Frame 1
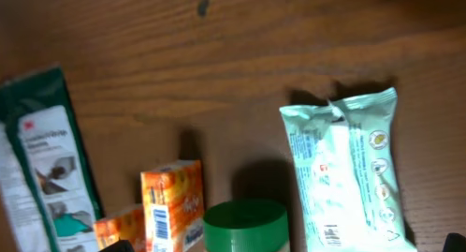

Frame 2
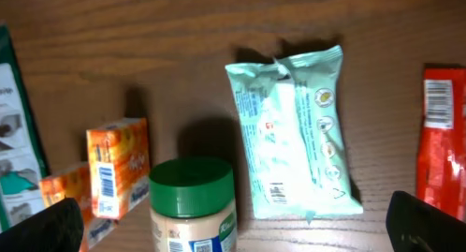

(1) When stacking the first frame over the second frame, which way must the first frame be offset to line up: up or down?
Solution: up
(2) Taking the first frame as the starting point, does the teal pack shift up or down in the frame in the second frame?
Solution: up
